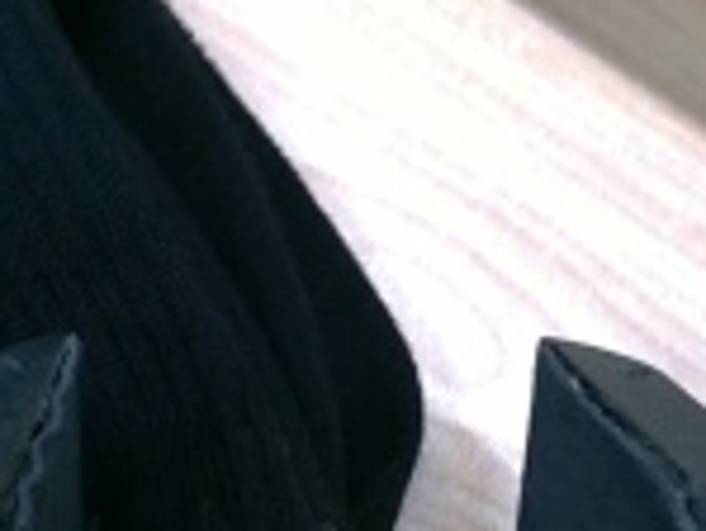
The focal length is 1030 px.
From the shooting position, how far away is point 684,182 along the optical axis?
143 mm

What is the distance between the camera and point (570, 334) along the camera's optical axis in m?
0.136

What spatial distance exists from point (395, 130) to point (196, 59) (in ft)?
0.116

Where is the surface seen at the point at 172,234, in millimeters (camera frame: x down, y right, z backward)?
(-3, -18, -99)

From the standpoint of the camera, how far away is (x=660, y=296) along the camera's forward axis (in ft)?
0.452

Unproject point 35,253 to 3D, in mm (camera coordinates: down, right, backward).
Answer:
(-1, -31, -97)

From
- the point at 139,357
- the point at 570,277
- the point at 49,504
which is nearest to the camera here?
the point at 49,504

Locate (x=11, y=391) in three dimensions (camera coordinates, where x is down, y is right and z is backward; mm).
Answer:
(10, -28, -82)

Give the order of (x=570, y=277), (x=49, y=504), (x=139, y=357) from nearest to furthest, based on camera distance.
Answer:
(x=49, y=504) < (x=139, y=357) < (x=570, y=277)

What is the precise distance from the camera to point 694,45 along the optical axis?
5.85 inches

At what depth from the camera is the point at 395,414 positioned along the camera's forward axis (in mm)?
114

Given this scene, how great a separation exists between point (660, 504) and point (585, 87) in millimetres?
79

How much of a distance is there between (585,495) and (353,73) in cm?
7.4

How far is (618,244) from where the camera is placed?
14.0 centimetres

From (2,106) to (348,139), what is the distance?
5.5 centimetres

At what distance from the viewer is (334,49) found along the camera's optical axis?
146mm

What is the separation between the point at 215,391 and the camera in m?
0.096

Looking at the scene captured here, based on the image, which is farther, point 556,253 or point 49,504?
point 556,253

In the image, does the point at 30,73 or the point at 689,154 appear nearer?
the point at 30,73

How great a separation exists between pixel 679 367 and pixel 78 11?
0.086 m

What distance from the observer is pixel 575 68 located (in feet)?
0.482

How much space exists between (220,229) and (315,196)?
35 millimetres

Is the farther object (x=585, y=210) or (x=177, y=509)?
(x=585, y=210)
